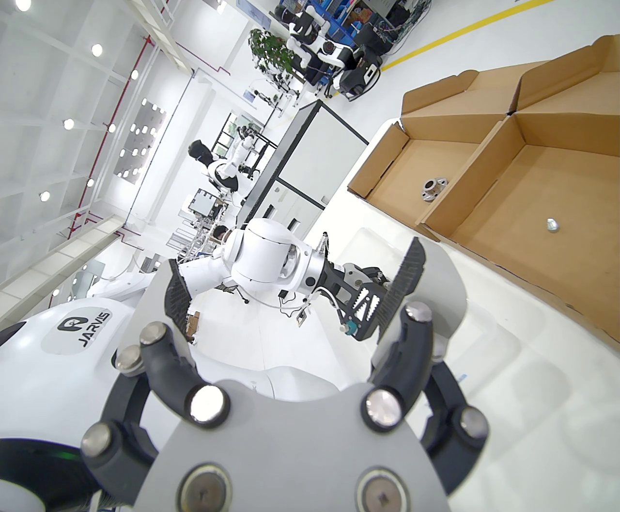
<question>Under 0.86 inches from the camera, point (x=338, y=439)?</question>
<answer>no</answer>
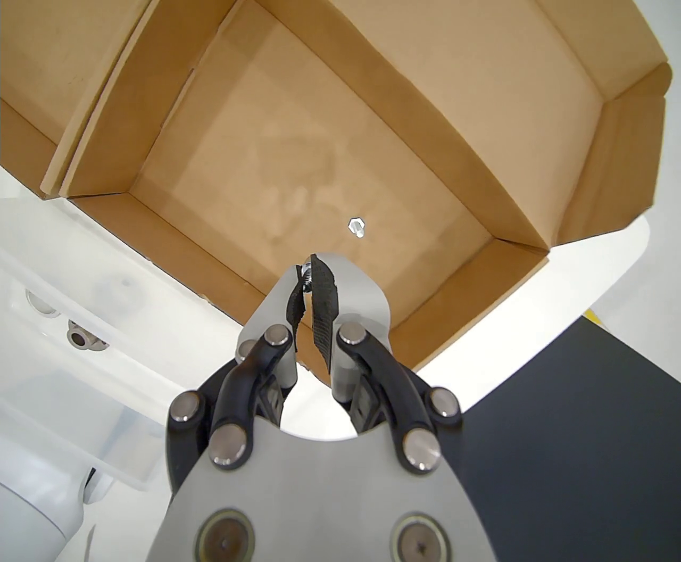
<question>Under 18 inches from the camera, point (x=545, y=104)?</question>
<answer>yes</answer>
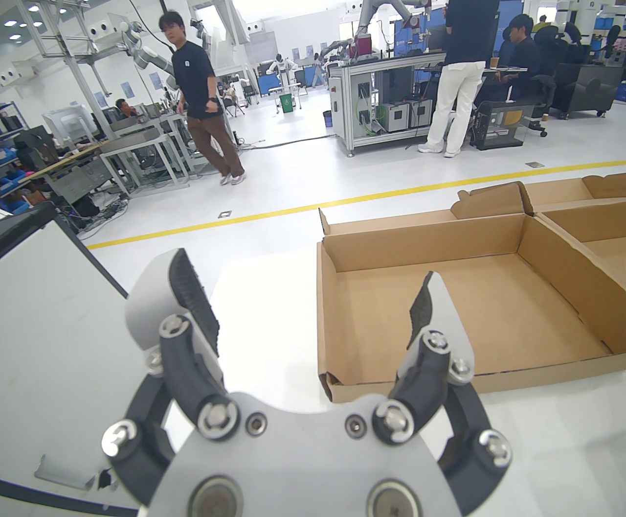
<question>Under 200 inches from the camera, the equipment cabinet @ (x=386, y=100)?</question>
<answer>yes</answer>
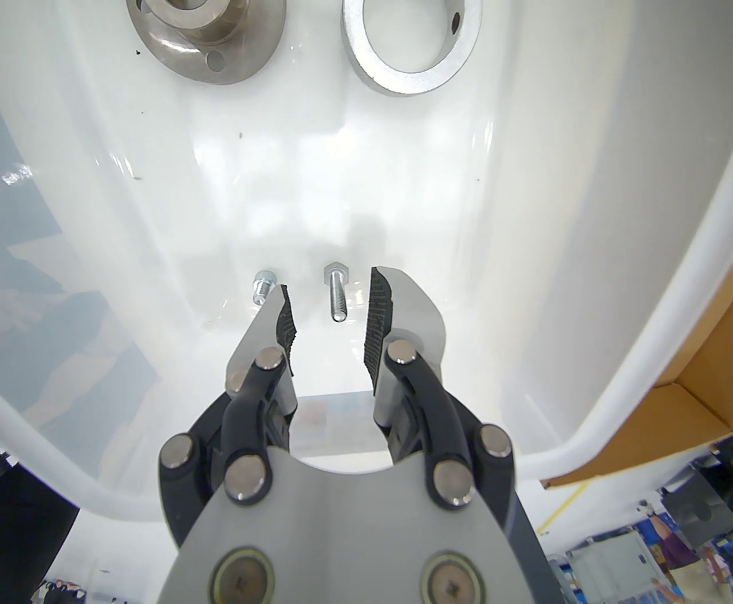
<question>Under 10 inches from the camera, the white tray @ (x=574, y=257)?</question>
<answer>yes</answer>
